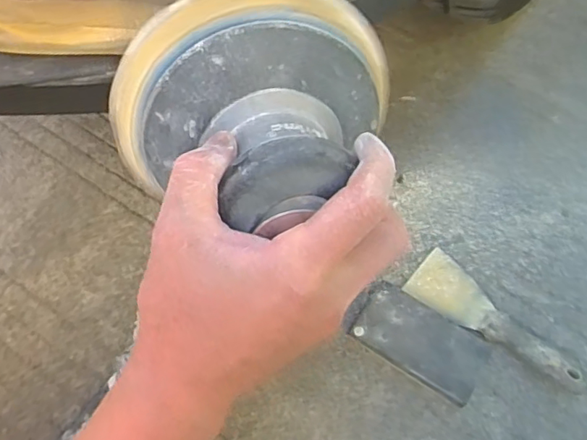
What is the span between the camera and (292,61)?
0.251 metres

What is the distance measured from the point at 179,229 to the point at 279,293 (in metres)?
0.048

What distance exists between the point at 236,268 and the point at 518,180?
0.525 meters

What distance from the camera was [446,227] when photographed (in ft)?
2.030

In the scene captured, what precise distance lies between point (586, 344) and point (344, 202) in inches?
18.38

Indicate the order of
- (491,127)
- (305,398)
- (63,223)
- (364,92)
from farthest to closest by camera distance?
(491,127), (63,223), (305,398), (364,92)

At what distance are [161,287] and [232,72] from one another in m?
0.102

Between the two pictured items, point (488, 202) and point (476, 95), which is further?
point (476, 95)

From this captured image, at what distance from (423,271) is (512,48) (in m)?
0.353

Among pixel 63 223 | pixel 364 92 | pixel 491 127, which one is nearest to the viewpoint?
pixel 364 92

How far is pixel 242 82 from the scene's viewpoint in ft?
0.819

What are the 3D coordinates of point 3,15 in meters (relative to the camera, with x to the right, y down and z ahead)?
(-0.144, -0.101, 0.270)

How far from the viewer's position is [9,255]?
0.596 meters

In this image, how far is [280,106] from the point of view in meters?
0.256

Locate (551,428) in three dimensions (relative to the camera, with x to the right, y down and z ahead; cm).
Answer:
(25.4, 20.6, 53.0)

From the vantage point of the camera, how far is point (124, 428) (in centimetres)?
21.7

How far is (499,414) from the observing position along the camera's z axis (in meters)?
0.535

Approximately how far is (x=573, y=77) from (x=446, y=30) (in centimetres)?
17.9

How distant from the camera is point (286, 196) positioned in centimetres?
22.7

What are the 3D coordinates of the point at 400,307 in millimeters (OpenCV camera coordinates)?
(109, 89, 552)

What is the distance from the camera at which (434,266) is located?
594 mm

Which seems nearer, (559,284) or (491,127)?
(559,284)

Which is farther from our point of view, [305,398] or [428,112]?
[428,112]
